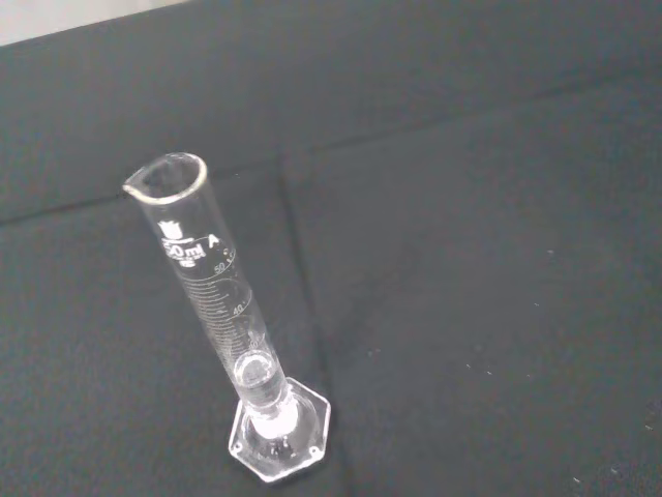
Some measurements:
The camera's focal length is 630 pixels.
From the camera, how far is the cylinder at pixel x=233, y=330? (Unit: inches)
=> Looking through the camera, the cylinder at pixel x=233, y=330 is about 11.0 inches away.
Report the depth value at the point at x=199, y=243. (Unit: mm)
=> The point at x=199, y=243 sits 238 millimetres from the camera.
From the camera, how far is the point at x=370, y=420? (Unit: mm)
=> Along the camera's viewing axis, the point at x=370, y=420 is 366 millimetres out.
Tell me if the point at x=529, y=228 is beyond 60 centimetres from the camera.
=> nope
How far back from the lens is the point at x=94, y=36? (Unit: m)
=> The point at x=94, y=36 has a depth from the camera of 0.746 metres.
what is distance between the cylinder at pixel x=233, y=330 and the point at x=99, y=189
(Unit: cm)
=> The point at x=99, y=189 lies at a distance from the cylinder at pixel x=233, y=330 of about 32.5 centimetres.
